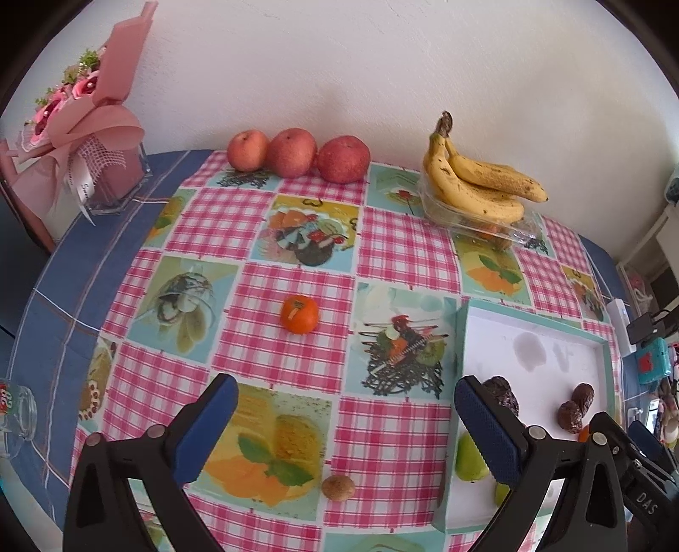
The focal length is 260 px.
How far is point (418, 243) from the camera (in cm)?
30.2
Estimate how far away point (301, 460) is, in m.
0.182
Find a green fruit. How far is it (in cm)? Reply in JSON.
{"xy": [470, 466], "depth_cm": 15.9}
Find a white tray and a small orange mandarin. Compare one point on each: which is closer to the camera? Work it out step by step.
White tray: at (543, 357), depth ≈ 24.3 cm
Small orange mandarin: at (300, 309), depth ≈ 21.7 cm
Comparison: 21.7 < 24.3
Closer: small orange mandarin
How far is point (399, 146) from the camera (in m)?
0.366
